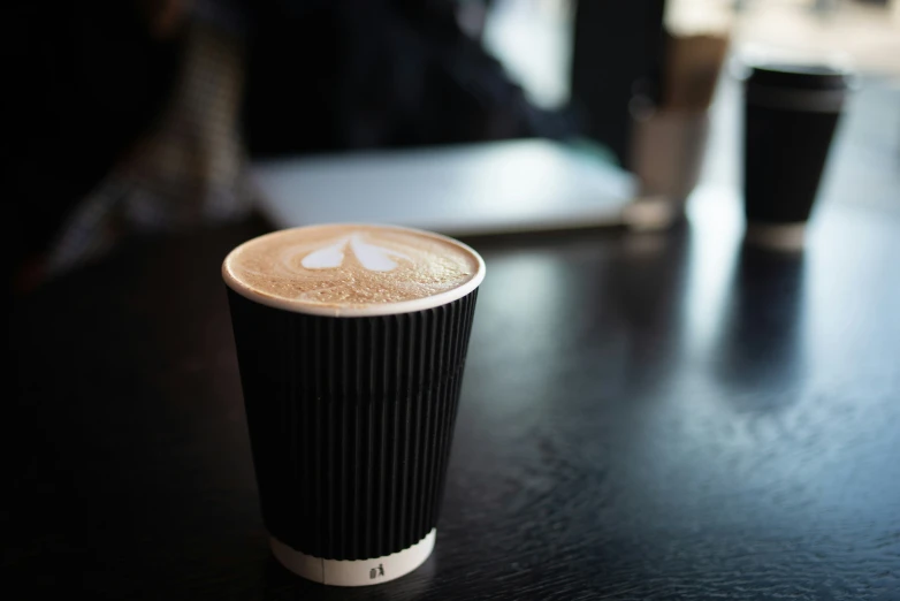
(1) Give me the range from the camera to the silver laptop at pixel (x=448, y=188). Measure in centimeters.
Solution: 102.8 centimeters
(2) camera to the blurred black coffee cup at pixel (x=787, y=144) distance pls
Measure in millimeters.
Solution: 916 millimeters
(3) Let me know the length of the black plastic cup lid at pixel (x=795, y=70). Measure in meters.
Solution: 0.078 meters
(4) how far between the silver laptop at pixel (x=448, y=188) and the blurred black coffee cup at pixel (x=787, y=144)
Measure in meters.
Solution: 0.258 meters
